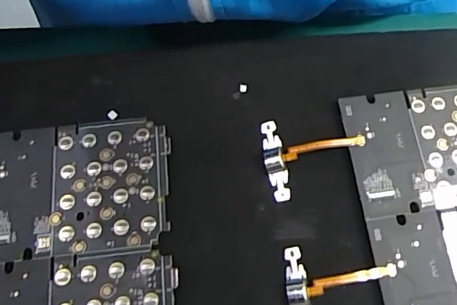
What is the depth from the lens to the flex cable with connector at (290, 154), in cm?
20.0
